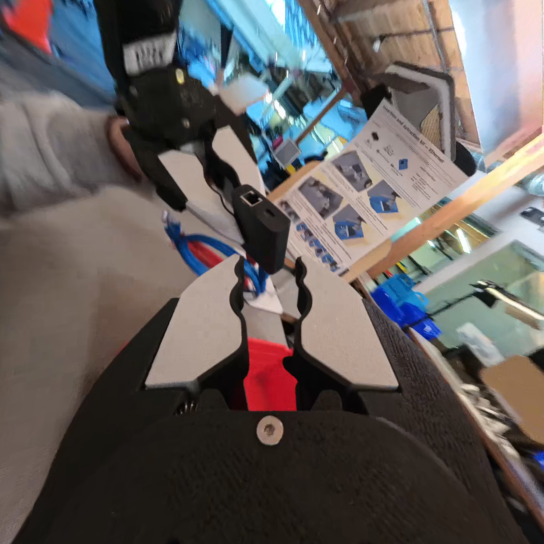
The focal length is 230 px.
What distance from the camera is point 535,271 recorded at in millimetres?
3052

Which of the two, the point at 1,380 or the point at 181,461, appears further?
the point at 1,380

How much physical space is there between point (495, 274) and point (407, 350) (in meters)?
4.462

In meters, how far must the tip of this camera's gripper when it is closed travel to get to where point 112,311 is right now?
0.317

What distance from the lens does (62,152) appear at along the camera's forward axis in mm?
226

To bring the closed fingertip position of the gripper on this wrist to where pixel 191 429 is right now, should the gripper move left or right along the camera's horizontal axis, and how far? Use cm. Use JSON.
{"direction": "left", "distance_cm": 1.7}

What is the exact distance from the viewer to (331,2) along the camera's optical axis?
4.523 metres

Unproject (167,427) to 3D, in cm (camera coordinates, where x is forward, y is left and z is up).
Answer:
(5.1, 2.3, -3.5)

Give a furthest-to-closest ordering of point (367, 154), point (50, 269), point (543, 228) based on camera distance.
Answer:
point (543, 228), point (367, 154), point (50, 269)

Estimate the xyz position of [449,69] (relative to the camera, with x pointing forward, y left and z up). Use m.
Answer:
(3.257, -2.529, 2.889)

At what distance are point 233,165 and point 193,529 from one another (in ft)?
0.677

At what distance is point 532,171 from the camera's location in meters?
2.306

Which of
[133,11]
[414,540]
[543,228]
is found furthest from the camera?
[543,228]

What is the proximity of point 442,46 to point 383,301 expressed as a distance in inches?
153.31

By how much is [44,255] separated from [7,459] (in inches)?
9.52

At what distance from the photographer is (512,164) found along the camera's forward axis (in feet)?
7.656

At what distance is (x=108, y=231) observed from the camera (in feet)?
1.405

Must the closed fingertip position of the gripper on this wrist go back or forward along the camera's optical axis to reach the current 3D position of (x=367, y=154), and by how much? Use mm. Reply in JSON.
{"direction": "forward", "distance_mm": 488}

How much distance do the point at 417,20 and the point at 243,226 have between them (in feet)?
17.122

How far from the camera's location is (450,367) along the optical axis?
71.48 inches

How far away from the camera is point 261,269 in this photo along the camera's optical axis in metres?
0.229

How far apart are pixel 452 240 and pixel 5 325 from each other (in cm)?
505.4

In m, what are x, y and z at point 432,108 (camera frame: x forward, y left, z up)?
(0.532, -0.374, 0.380)

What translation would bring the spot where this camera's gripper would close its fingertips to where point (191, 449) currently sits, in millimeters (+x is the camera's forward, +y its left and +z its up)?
(-98, 16, -44)

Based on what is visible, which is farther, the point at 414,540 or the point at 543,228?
the point at 543,228

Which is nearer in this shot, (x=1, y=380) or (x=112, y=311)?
(x=1, y=380)

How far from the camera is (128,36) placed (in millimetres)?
140
